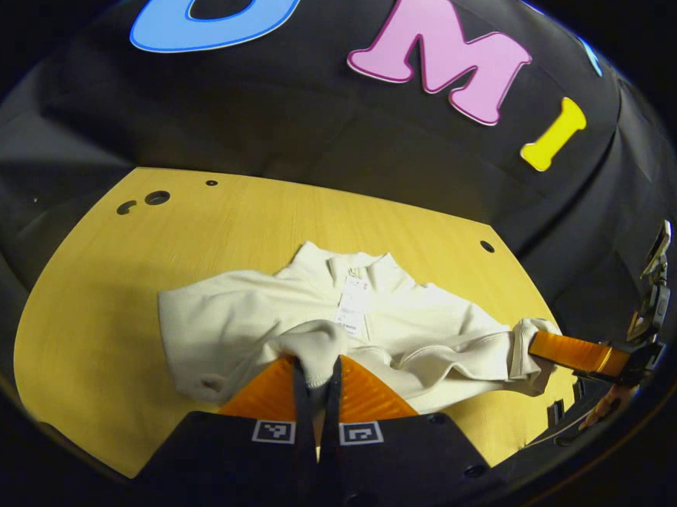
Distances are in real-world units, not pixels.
So how far is the point at x=206, y=359 from the point at x=419, y=337?
=> Straight line: 27.8 cm.
Let me check the distance from the point at x=281, y=221 to the point at x=264, y=306.
=> Just about 21.5 cm.
I'm checking: the point at x=206, y=359 further than 10 cm from the camera?
=> yes
Which one is more distant from the lens: the point at x=363, y=323 or the point at x=281, y=221?
=> The point at x=281, y=221, it's more distant.
If you measured straight from the point at x=463, y=219 to the point at x=148, y=212 with a ruler, what would you get?
=> I'd say 81.7 cm.
What distance separates the point at x=264, y=306 from the camera?
=> 28.8 cm, roughly.
